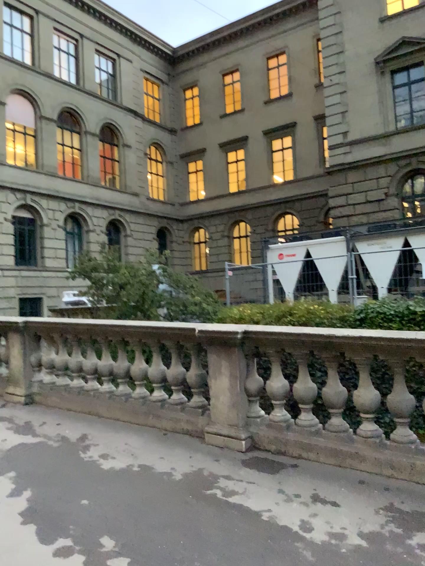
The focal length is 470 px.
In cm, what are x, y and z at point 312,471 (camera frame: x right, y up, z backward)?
(77, -149, -361)

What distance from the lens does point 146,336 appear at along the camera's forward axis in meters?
4.87

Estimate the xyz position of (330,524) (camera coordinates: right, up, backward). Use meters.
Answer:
(0.71, -1.49, -2.85)

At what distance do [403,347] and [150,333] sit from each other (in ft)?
8.03

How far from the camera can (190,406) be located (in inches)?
187

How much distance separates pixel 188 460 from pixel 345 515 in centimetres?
141

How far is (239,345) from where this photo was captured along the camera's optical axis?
421 cm

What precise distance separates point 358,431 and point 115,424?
2.52 meters

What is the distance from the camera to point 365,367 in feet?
11.8

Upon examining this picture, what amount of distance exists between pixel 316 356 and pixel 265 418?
74cm

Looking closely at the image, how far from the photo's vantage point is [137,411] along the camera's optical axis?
4.95 m

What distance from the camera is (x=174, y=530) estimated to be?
9.33 feet

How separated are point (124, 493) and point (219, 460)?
864 millimetres

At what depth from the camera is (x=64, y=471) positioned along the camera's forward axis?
3762 millimetres

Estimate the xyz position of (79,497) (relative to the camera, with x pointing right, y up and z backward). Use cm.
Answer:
(-92, -155, -330)

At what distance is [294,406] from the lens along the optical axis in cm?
400

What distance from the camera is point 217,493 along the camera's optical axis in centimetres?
329
